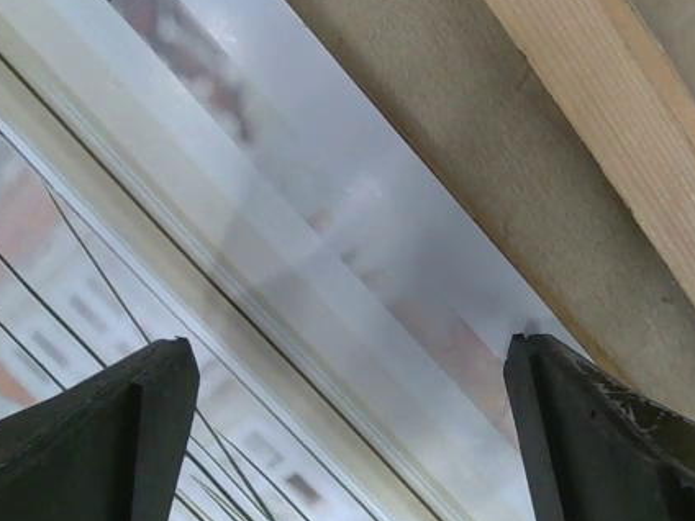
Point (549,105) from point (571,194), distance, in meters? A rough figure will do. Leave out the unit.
0.02

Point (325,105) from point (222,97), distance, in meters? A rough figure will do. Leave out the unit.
0.02

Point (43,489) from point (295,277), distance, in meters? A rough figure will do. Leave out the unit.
0.08

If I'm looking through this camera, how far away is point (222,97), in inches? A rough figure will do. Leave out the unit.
6

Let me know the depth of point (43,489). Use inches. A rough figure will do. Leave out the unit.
4

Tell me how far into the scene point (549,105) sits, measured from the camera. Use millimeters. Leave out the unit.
133

